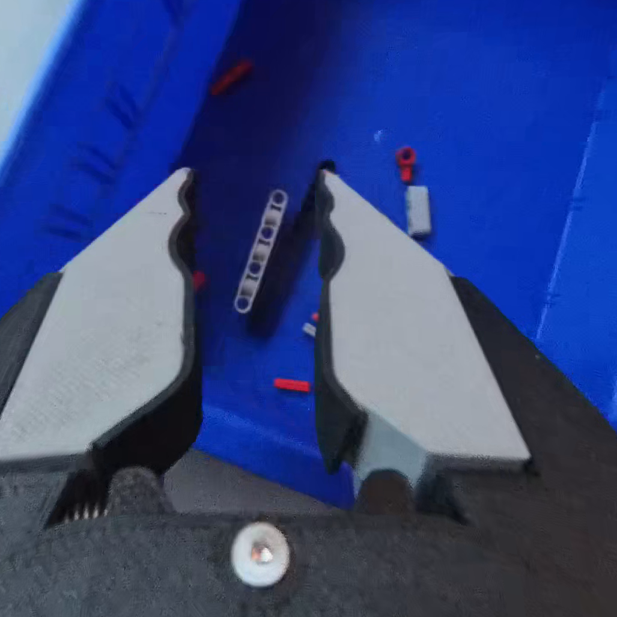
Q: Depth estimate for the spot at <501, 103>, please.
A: Roughly 23.3 centimetres
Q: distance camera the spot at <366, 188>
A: Roughly 22.8 centimetres
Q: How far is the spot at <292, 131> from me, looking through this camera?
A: Roughly 22.5 centimetres
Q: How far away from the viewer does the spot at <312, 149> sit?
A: Roughly 22.5 centimetres
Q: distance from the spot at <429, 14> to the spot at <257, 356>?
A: Roughly 19.0 centimetres
